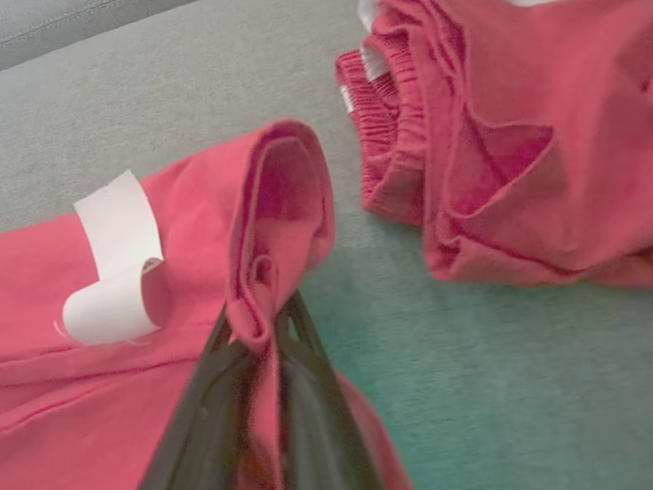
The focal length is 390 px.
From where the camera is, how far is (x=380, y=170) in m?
0.177

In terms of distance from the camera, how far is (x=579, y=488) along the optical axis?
5.37 inches

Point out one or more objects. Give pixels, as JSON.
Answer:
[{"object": "white label", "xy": [112, 262]}]

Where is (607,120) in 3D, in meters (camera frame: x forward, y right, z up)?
(0.158, 0.100, 0.045)

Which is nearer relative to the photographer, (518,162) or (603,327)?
(518,162)

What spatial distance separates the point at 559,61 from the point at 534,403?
0.148 m

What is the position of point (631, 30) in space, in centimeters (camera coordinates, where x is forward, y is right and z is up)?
(17.9, 12.4, 8.7)

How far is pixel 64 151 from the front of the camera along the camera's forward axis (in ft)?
0.730

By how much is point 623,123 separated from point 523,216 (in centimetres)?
6.0

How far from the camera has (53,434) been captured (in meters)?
0.125

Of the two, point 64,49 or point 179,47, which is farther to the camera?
point 64,49

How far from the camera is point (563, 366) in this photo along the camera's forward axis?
154mm

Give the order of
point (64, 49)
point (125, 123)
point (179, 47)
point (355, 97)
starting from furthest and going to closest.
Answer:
point (64, 49), point (179, 47), point (125, 123), point (355, 97)

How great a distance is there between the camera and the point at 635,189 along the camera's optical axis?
15.0 centimetres

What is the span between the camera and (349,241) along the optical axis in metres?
0.180

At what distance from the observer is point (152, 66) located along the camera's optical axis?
26.6 centimetres

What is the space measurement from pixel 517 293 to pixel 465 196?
0.168ft

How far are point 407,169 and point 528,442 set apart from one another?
0.104 meters
